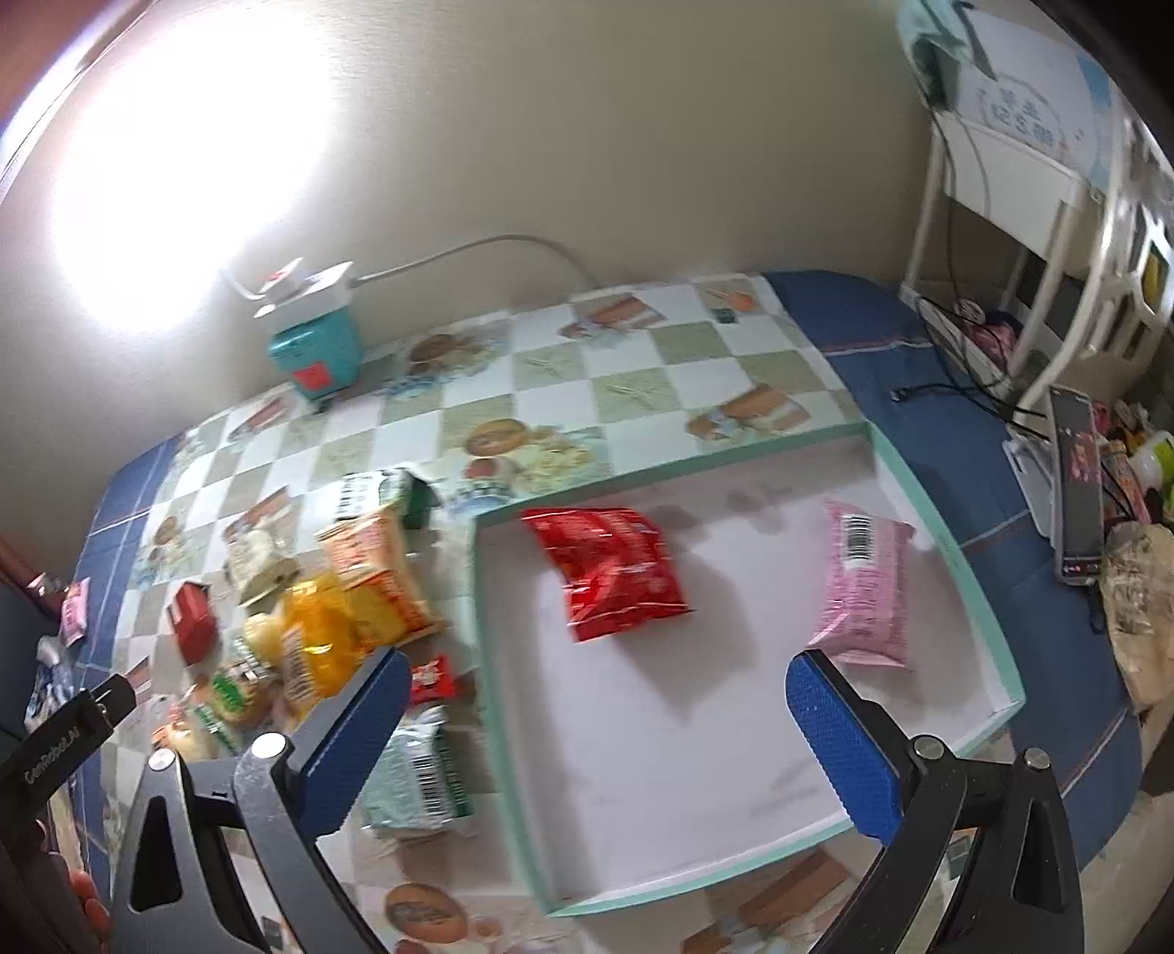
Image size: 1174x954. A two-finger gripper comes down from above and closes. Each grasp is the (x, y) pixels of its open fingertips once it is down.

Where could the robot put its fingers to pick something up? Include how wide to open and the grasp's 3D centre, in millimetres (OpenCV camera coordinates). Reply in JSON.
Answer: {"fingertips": [[545, 596], [676, 542]], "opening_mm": 84, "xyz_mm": [10, 30, 263]}

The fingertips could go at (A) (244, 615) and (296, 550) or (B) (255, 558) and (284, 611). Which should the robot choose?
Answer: A

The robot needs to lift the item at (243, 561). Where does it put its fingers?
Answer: [[233, 602], [290, 533]]

